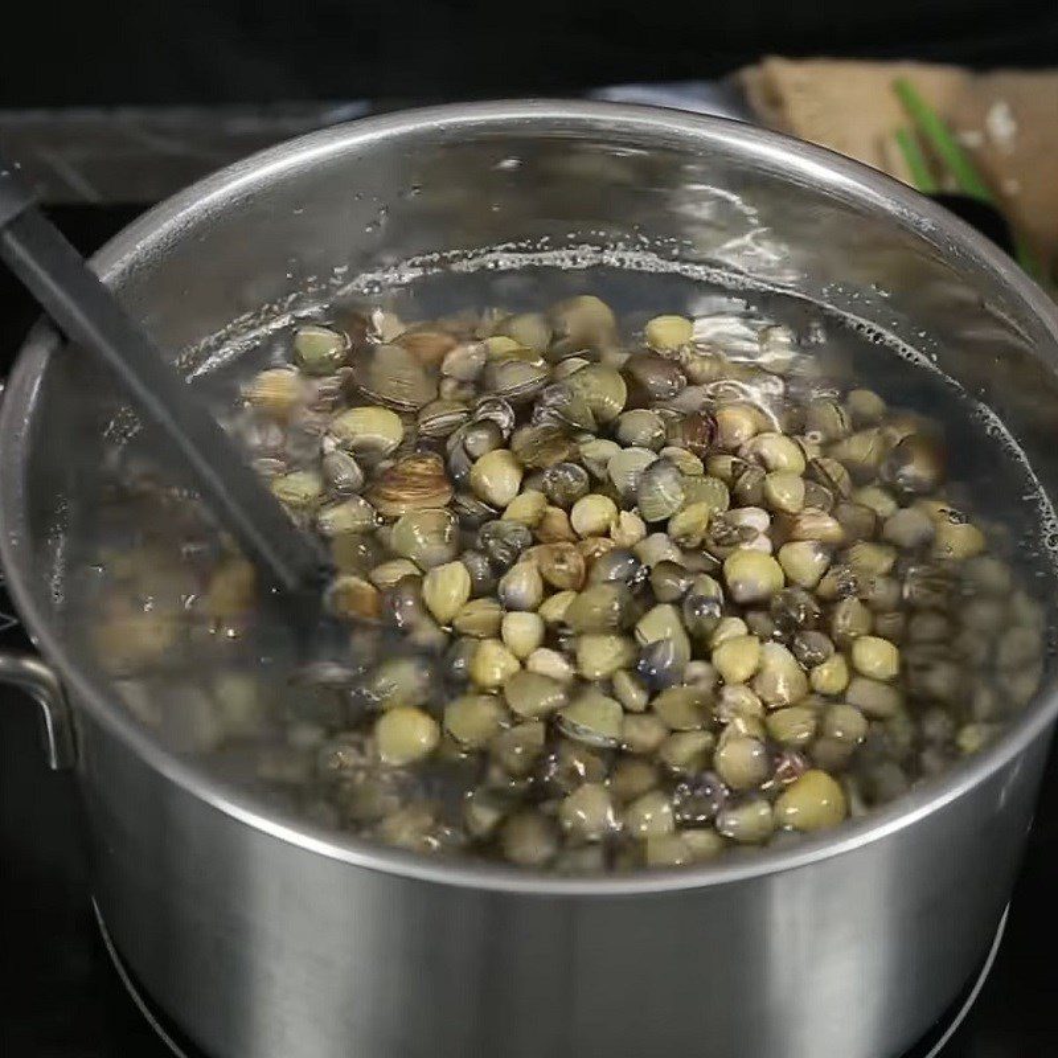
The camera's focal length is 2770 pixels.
closest between the green onion @ (x=956, y=162) and the dark clam @ (x=394, y=377)	dark clam
the clam @ (x=410, y=486) compared to the surface at (x=622, y=42), nearer	clam @ (x=410, y=486)
farther from viewpoint the surface at (x=132, y=583) vs the surface at (x=832, y=17)	surface at (x=832, y=17)
